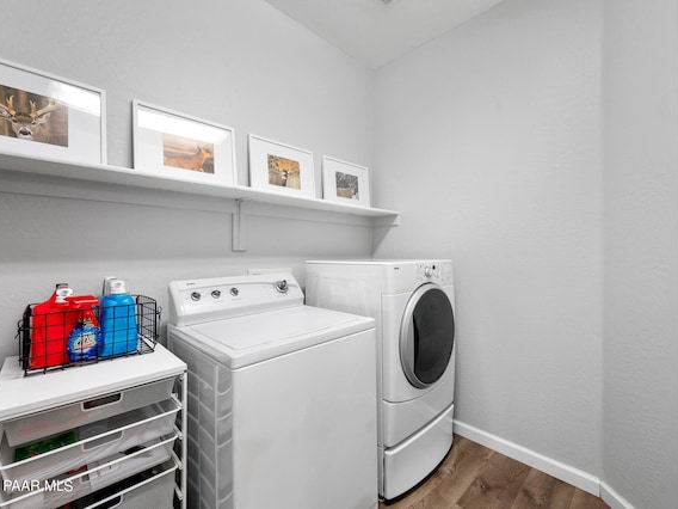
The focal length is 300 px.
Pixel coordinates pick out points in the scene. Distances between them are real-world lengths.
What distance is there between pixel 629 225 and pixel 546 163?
1.63 ft

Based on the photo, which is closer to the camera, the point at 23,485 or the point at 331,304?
the point at 23,485

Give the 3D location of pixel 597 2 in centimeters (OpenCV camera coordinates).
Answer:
(123, -120, 145)

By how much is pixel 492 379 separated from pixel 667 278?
3.22ft

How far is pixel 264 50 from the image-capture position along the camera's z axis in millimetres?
1829

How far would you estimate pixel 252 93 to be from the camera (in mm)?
1778

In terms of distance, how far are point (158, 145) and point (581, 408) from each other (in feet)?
7.90

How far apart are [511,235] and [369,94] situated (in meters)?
1.62

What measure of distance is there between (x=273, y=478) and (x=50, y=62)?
1758 mm

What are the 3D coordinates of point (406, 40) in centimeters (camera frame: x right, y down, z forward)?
(48, -152, 214)

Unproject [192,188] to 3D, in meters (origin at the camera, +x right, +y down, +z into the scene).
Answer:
(-0.68, -0.31, 1.39)

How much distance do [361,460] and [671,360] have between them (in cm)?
126

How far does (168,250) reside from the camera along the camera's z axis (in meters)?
1.46

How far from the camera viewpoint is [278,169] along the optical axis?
72.0 inches

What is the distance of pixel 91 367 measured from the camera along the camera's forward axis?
947 millimetres

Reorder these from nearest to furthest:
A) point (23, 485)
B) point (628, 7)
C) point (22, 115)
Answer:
point (23, 485)
point (22, 115)
point (628, 7)

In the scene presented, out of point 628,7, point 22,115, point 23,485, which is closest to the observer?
point 23,485

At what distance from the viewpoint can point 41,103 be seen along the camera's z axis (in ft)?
3.68

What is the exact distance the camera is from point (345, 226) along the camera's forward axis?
232cm

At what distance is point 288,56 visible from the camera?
1.95 meters

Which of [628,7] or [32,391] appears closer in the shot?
[32,391]

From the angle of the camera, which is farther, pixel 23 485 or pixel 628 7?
pixel 628 7

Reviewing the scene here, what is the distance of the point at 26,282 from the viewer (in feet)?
3.69
